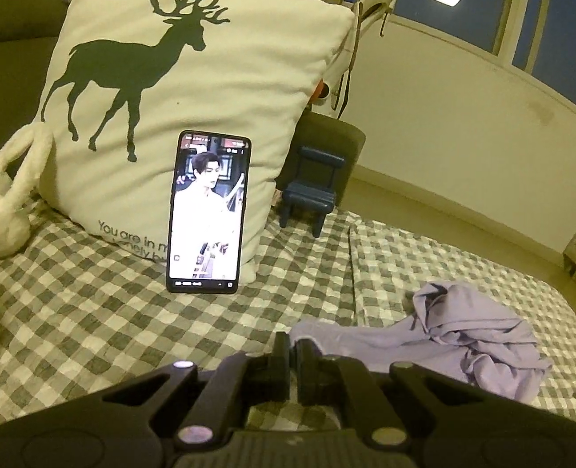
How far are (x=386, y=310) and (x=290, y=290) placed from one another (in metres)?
0.10

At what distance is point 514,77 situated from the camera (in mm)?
1409

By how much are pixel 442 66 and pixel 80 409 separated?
1982 mm

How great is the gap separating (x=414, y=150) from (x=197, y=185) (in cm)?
174.7

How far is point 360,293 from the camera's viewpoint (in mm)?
342

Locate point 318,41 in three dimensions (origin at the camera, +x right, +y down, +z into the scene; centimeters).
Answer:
(3.2, -21.6, 32.4)

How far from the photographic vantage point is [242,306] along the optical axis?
296mm

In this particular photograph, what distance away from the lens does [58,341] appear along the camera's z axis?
0.21 meters

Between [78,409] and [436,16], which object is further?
[436,16]

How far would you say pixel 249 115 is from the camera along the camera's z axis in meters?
0.31

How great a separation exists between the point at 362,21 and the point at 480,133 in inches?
44.90

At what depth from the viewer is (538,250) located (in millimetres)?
1752

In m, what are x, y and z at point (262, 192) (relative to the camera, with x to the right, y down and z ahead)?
(-0.027, -0.043, 0.339)

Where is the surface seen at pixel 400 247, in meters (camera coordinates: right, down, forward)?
(0.162, 0.018, 0.458)

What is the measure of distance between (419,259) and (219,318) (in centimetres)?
29.9

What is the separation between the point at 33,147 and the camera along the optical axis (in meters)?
0.26

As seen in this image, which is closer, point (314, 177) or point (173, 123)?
point (173, 123)

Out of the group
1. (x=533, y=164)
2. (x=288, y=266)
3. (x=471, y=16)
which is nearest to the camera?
(x=288, y=266)

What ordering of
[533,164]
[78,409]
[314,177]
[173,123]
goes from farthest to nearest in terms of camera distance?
[533,164] > [314,177] > [173,123] > [78,409]

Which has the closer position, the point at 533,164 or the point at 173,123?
the point at 173,123

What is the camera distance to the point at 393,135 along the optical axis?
69.88 inches

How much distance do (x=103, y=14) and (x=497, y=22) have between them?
6.627 feet

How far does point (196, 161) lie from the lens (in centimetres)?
29.3
